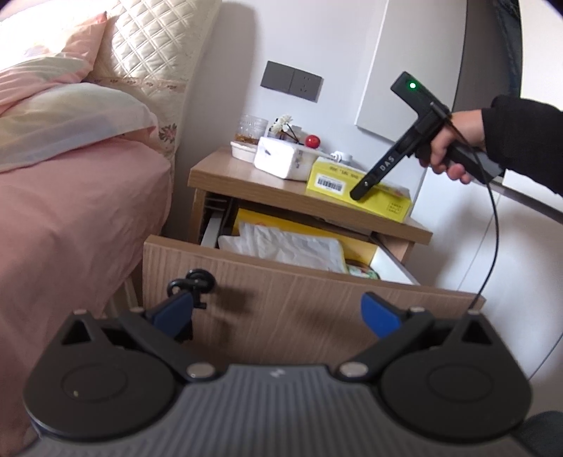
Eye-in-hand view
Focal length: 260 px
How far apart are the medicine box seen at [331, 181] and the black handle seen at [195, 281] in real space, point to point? 29.3 cm
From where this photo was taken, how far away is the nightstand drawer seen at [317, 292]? 21.3 cm
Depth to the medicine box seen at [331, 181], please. 40.5 cm
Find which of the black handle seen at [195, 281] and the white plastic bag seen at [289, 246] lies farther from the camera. The white plastic bag
